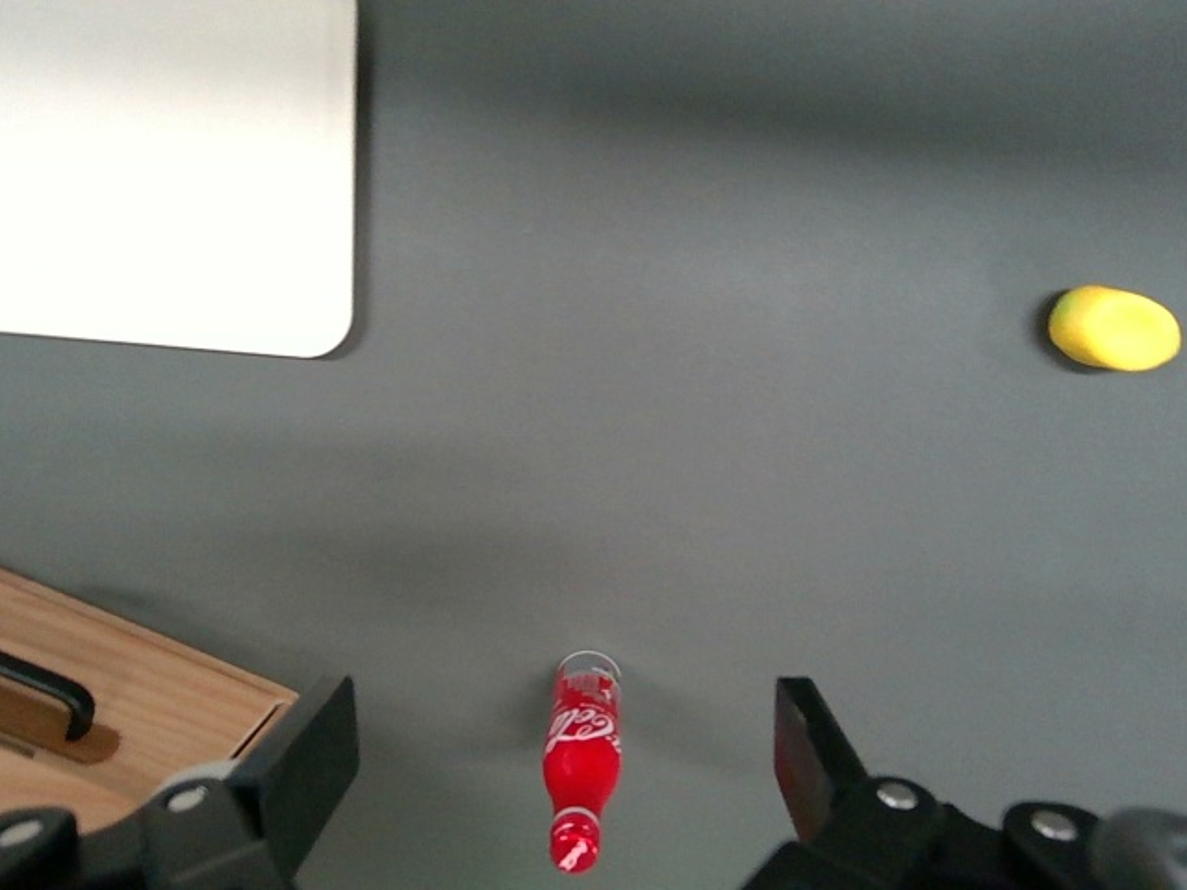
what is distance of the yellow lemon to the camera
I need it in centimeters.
47.8 centimetres
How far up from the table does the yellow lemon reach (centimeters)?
4.3 centimetres
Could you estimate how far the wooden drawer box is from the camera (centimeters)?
50.5 centimetres
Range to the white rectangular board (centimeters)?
50.3 centimetres
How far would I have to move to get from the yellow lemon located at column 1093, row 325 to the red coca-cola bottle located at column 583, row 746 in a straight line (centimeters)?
44.1 centimetres
